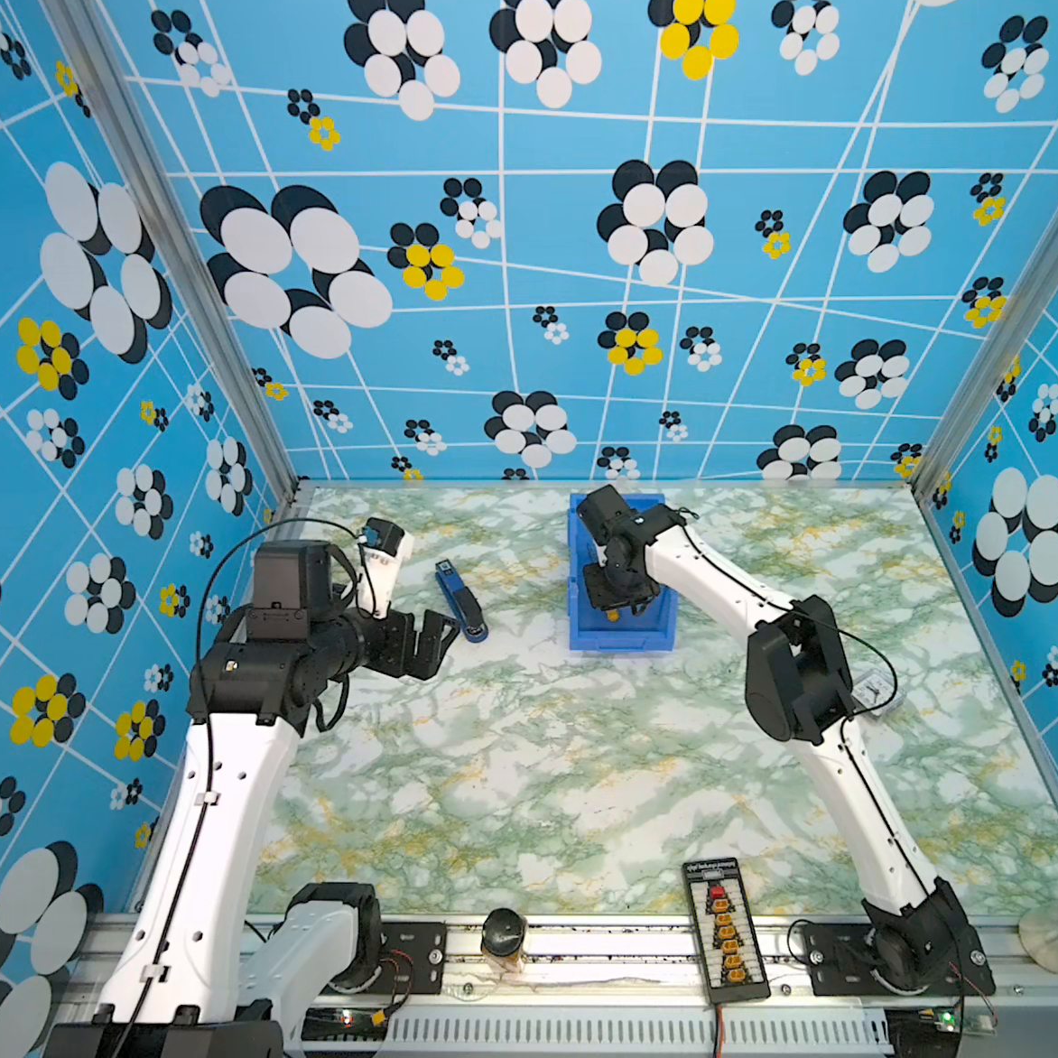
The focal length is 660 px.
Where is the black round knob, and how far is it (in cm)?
(504, 932), 68.0 cm
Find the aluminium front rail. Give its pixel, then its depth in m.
(524, 989), 0.738 m
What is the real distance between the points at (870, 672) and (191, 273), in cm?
111.0
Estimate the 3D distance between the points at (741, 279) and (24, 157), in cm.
85.8
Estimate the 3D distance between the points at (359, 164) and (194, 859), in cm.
80.7
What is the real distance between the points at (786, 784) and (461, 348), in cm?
79.9
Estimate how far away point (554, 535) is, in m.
1.147
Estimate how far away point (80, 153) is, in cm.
74.8
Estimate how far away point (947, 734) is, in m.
0.920
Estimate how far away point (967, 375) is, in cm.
107.6
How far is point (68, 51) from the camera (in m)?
0.719
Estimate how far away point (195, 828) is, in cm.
42.5
